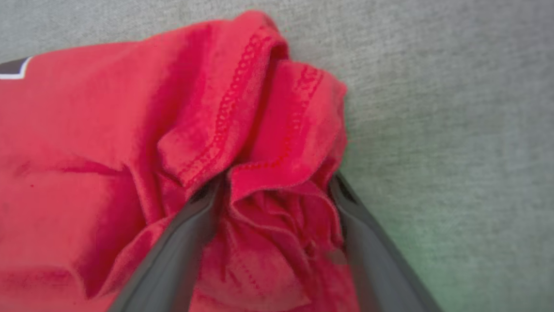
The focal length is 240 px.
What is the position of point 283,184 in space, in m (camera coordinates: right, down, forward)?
(0.002, 0.009, 0.080)

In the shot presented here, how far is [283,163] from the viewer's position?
0.08 m

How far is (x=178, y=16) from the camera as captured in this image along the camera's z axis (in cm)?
10.6

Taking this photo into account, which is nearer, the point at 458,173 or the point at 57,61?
the point at 458,173

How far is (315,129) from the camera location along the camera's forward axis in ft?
0.26

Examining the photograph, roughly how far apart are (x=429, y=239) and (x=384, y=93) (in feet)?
0.18

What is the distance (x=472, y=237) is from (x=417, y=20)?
0.261 feet

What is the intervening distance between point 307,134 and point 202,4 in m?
0.08

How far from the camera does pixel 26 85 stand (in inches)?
4.10

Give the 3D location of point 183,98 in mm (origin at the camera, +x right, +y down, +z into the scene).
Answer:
(-36, -22, 90)

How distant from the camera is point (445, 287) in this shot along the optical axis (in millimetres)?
84

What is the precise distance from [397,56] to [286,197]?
0.07 m

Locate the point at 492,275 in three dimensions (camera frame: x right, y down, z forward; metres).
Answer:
(0.075, 0.042, 0.081)

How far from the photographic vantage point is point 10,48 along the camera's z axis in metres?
0.13

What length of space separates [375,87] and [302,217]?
5.5 cm

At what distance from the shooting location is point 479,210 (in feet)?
0.27

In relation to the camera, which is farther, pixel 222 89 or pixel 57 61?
pixel 57 61

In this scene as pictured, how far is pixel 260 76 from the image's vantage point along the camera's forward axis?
80mm

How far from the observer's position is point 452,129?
8.4 cm

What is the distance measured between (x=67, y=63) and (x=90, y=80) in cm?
2.1
